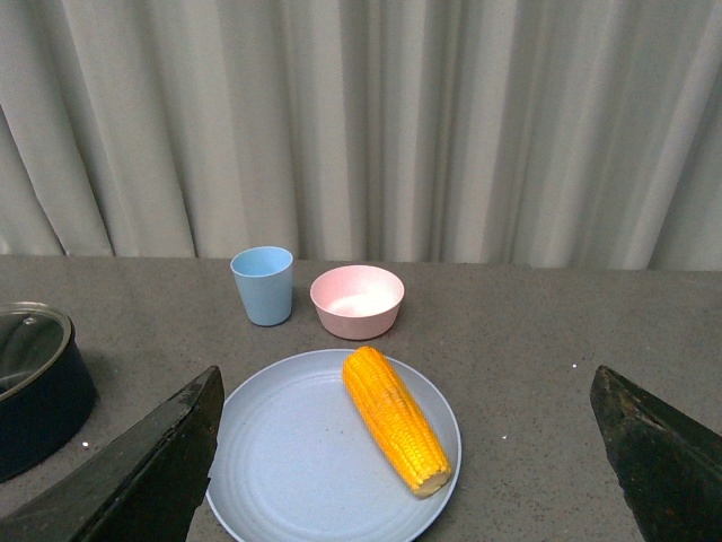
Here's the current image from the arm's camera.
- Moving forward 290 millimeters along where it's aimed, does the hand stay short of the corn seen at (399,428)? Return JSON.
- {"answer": false}
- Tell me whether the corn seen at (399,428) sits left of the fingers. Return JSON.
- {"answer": false}
